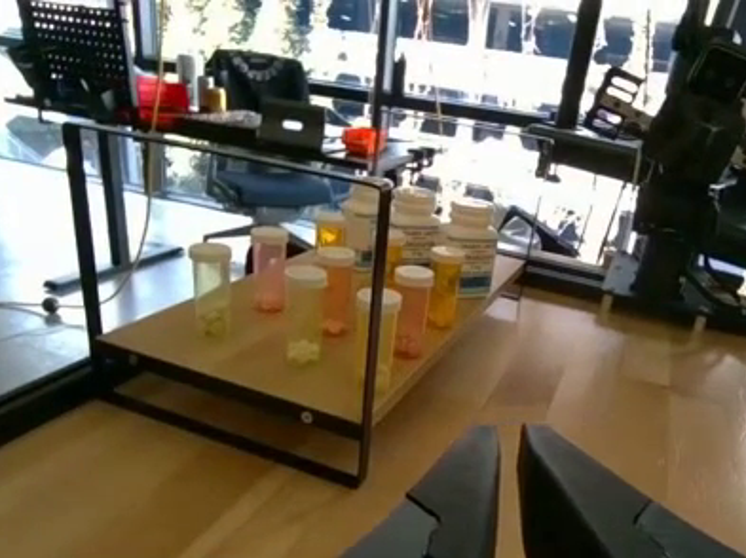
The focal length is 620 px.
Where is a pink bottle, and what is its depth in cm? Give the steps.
Pixel: (268, 238)
Edge pixels: (269, 228), (269, 312)
Apparent size = 312 − 228 = 84 px
Physical size ≈ 6.5 cm
Depth = focal length × physical size / apparent size = 620 × 6.5 / 84 = 48.0 cm
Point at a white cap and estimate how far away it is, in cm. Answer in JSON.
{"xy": [412, 276], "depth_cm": 41.7}
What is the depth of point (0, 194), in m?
3.689
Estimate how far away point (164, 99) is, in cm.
230.6
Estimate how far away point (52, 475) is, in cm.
34.3
